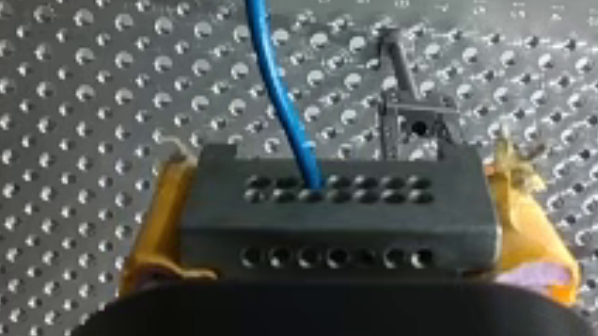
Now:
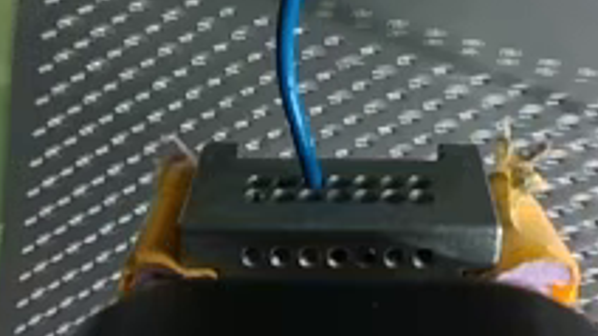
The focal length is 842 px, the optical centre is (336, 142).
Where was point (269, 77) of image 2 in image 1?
out of view
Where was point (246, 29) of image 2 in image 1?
out of view
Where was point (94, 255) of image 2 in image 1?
out of view
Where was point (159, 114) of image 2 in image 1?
out of view
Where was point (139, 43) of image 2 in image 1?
out of view
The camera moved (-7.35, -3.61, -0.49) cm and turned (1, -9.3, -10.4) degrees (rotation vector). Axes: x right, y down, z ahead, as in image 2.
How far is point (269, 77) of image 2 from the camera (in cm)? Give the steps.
Same point in image 1: out of view, so can't triangulate
Depth: about 47.1 cm
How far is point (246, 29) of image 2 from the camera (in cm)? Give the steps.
Same point in image 1: out of view, so can't triangulate
Depth: about 46.3 cm
